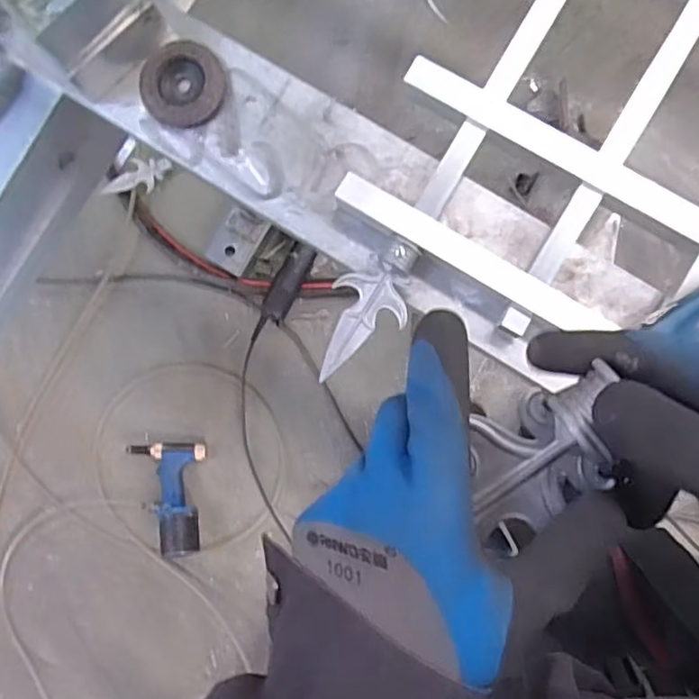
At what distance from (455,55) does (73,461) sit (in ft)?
3.963

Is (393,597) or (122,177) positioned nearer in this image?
(393,597)

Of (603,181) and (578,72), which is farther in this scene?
(578,72)

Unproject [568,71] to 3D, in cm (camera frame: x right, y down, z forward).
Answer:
(45.2, -57.3, 133.0)

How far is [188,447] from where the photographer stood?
52.91 inches

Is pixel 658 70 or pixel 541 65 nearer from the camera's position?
pixel 658 70

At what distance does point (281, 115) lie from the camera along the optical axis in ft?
2.347

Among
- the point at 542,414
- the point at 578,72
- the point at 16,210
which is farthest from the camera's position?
the point at 578,72

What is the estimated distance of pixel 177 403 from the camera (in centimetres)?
139.3

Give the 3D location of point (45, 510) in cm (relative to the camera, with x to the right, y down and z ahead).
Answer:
(-65.4, 34.6, 138.6)

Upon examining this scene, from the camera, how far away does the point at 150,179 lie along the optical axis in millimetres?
1374

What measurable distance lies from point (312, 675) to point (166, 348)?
1233 mm

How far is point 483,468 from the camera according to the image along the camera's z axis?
0.919 ft

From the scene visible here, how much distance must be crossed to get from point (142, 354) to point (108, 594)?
519mm

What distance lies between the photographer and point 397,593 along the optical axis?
0.237m

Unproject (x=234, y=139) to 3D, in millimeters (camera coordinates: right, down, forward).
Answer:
(-129, -236, 725)

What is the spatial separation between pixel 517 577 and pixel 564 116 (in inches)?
50.70

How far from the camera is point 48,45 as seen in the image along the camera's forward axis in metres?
0.650

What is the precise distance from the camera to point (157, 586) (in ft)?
4.569

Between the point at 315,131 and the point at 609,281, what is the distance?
0.352 m

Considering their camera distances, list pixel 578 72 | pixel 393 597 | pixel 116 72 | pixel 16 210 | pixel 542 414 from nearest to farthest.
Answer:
1. pixel 393 597
2. pixel 542 414
3. pixel 116 72
4. pixel 16 210
5. pixel 578 72

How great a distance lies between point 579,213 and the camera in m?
0.648

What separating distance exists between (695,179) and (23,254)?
1.249 metres
